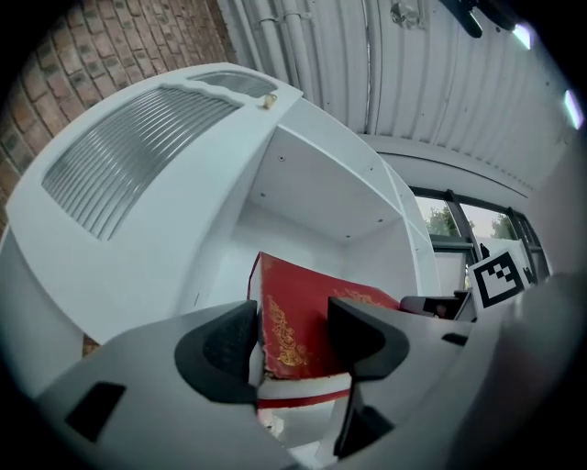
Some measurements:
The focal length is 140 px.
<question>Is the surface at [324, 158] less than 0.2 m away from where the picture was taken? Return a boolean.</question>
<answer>False</answer>
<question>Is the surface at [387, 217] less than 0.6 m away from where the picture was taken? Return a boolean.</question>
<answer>True</answer>
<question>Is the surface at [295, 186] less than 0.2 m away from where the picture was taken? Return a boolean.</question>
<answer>False</answer>
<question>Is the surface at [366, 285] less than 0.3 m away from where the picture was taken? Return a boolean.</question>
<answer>False</answer>
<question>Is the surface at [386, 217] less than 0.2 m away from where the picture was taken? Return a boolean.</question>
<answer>False</answer>
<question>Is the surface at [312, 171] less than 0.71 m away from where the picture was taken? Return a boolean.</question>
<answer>True</answer>
